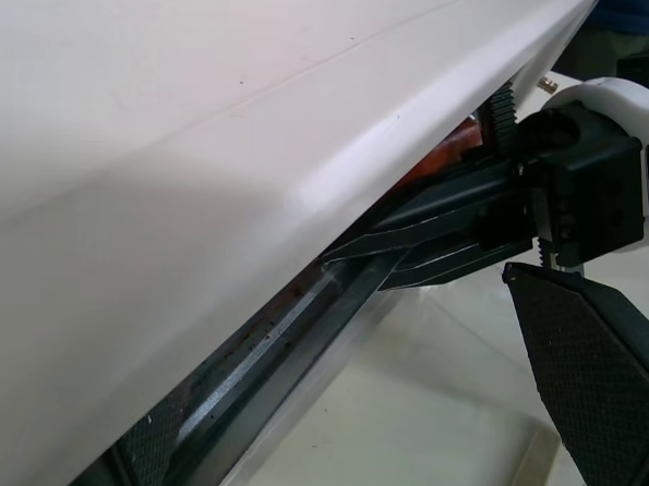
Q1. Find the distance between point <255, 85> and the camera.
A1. 0.07m

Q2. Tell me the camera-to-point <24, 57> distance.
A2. 0.06m

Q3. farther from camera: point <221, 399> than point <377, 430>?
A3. Nope

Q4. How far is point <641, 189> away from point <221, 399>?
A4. 0.13m

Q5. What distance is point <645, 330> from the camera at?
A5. 0.07m

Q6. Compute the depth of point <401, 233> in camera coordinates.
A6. 0.13m

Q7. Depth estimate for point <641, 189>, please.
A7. 0.13m

